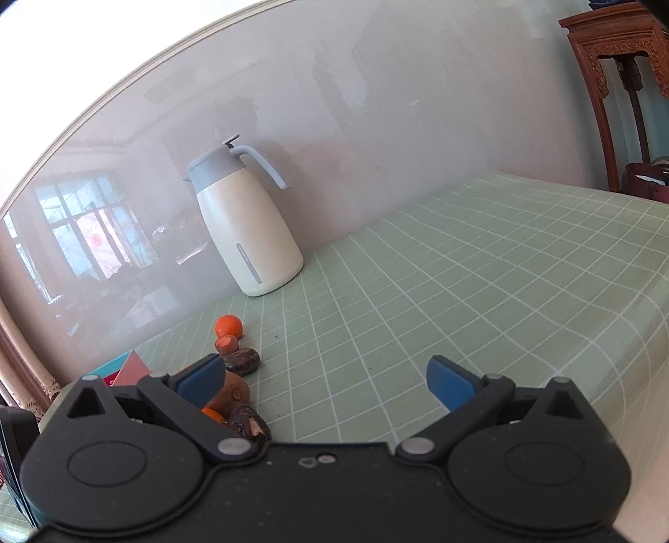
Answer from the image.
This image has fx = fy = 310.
Q1. When you look at this picture and think about how far things are from the camera, which would you say is nearer, the spot at pixel (242,420) or the spot at pixel (320,163)? Reply in plain English.
A1. The spot at pixel (242,420) is nearer the lens.

Q2. quick check: the spot at pixel (91,112) or the spot at pixel (534,504) closer to cam? Reply in plain English.
A2. The spot at pixel (534,504).

Q3. Where along the depth axis is the spot at pixel (373,133), counting from the camera? Reply in plain English.
A3. 0.569 m.

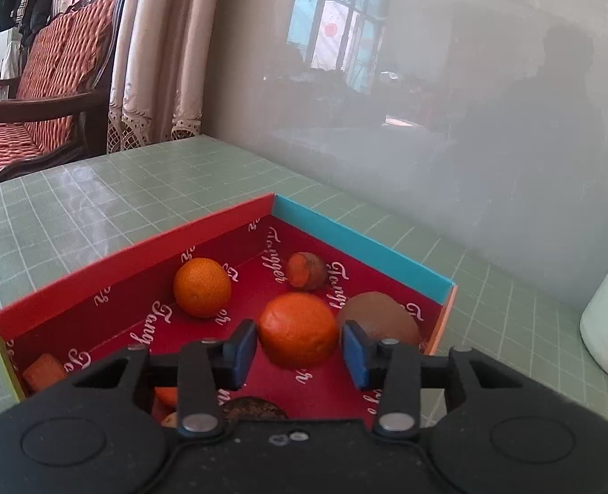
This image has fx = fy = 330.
Q4. When you look at this picture and think about how far things are from the camera, which would you say is nearer, the spot at pixel (260,73) or the spot at pixel (541,199)? Reply in plain English.
A4. The spot at pixel (541,199) is nearer the lens.

Q5. quick check: the spot at pixel (260,119) or the spot at pixel (364,258) closer to cam? Reply in plain English.
A5. The spot at pixel (364,258).

Q6. Where along the depth axis is the spot at pixel (253,478), counting from the camera? Reply in plain English.
A6. 0.043 m.

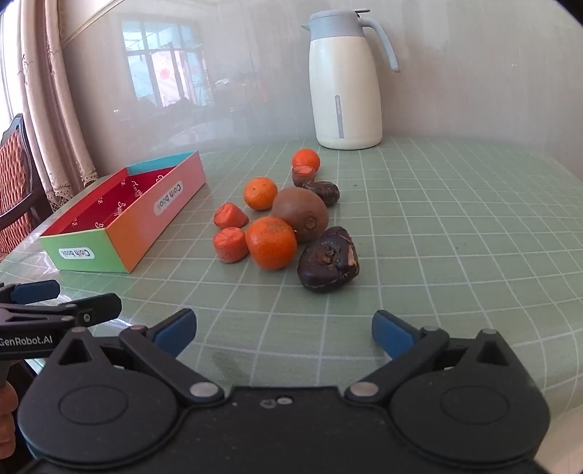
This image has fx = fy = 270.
Q7. When you look at this picture and think about how far things are from the camera, which would you say is nearer, the spot at pixel (270,237) or the spot at pixel (124,94)? Reply in plain English.
A7. The spot at pixel (270,237) is nearer the lens.

Q8. quick check: the spot at pixel (507,291) or the spot at pixel (298,116) closer to cam? Reply in plain English.
A8. The spot at pixel (507,291).

Q9. Where along the depth axis is the spot at pixel (366,273), counting from the camera? Reply in plain English.
A9. 0.200 m.

